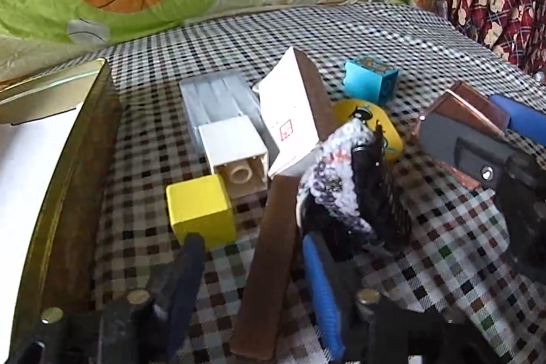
For a loop over y counting up from 0 in top-left-origin pixel coordinates, which is reached first, the white building block at <237, 154> or the long brown bar?

the white building block

If the robot turns its camera a little to the right, does the open gold tin at <83, 145> move toward the middle of the view?

no

